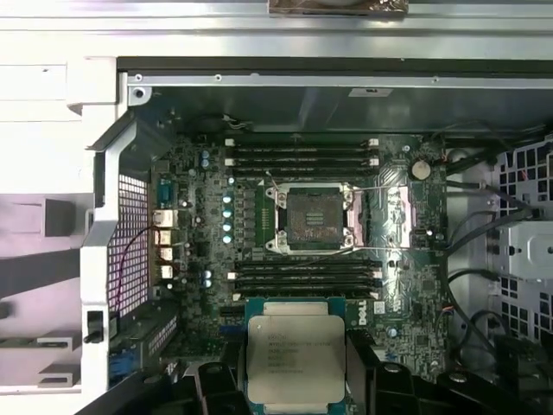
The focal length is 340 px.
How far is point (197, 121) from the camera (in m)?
0.320
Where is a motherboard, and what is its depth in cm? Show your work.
Position in the image: (292, 216)
Opposite edges: (155, 253), (441, 257)
Size in the image = √((441 − 155)² + (257 − 253)²) = 286 px
True size ≈ 30.0 cm
Depth = focal length × true size / size in the image = 340 × 30.0 / 286 = 35.7 cm
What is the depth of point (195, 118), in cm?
31.1
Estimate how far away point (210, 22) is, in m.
0.387
